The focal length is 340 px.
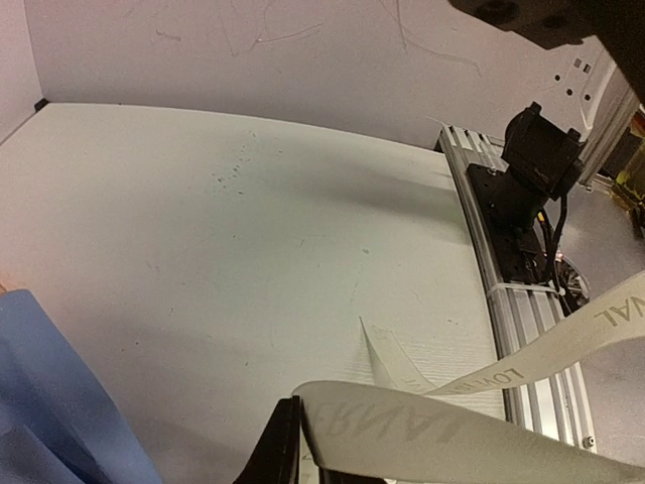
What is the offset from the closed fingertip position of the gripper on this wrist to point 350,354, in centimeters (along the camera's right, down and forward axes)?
(2.9, 4.3, 16.9)

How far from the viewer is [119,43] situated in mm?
434

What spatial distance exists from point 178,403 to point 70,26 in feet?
1.962

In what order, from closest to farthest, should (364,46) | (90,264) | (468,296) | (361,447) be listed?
(361,447)
(90,264)
(468,296)
(364,46)

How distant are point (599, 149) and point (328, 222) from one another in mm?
523

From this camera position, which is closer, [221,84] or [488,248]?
[488,248]

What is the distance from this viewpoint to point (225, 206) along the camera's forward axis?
0.353 m

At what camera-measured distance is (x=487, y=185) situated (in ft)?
1.369

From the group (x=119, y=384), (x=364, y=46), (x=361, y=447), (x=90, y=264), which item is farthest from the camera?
(x=364, y=46)

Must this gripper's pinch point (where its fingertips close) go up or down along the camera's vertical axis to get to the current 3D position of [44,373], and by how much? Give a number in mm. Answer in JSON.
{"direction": "down", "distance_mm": 20}

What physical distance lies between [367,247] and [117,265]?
0.245 meters

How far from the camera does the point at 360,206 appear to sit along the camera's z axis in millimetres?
383

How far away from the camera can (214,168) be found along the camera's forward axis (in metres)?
0.393

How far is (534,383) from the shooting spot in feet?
0.802

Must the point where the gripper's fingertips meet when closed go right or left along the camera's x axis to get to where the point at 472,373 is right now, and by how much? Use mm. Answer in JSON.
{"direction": "right", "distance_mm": 134}

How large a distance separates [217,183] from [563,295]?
0.418m

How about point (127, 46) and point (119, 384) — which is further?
point (127, 46)

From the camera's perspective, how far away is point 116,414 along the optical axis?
142 mm

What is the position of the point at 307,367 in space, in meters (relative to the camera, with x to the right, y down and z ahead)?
(-0.004, 0.101, 0.251)

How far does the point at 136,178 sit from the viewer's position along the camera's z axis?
1.198 feet

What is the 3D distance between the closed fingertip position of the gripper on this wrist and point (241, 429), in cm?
15.2

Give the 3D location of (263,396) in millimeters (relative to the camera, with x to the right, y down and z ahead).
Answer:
(-37, 117, 230)

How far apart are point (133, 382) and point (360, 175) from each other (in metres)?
0.336

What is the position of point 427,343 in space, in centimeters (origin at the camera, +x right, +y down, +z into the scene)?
(9.9, 9.3, 27.8)

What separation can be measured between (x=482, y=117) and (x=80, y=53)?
687 millimetres

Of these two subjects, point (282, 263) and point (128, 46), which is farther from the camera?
point (128, 46)

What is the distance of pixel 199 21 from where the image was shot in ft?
1.349
